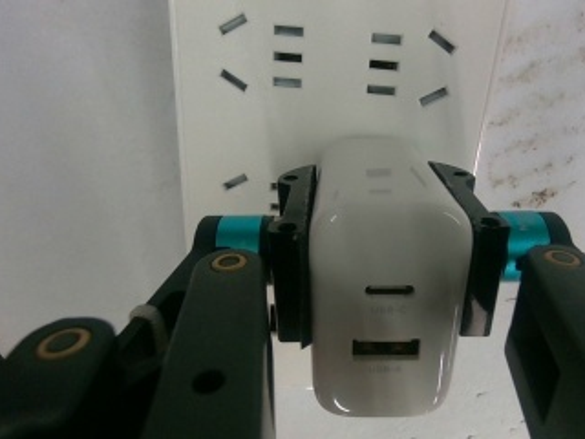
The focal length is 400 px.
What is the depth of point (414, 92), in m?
0.106
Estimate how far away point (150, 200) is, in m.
0.150
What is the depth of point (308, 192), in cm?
9.2
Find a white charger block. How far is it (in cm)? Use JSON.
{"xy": [390, 224], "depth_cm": 7.7}
